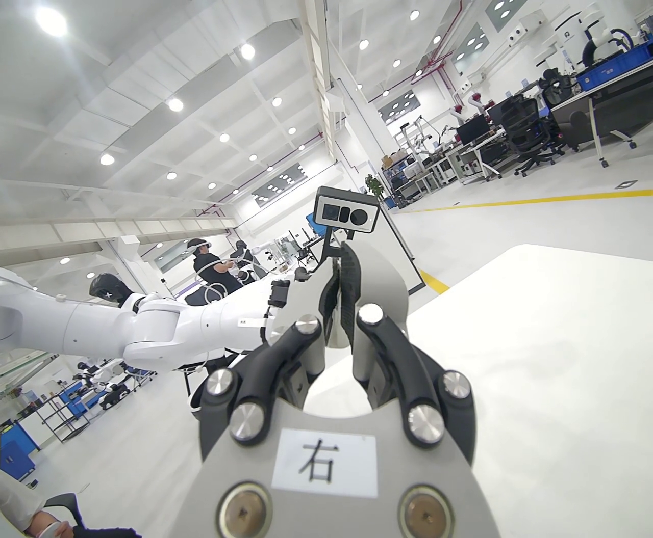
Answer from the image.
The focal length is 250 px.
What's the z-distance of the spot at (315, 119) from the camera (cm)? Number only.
631.9
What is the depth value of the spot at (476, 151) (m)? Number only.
4.101
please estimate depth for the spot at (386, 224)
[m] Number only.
2.014
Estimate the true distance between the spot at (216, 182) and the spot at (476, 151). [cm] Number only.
575.8
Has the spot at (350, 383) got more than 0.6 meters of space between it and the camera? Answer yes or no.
no
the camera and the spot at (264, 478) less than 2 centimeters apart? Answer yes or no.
no
